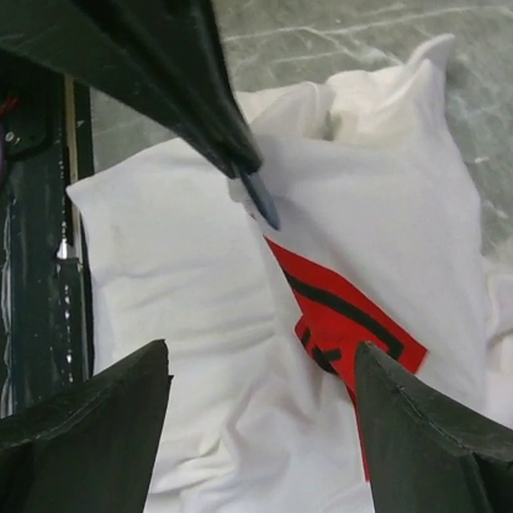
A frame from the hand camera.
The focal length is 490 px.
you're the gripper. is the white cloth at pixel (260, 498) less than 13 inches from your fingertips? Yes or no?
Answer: yes
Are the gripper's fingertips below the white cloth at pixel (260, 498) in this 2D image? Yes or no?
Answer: no
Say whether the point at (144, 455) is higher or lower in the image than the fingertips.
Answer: lower
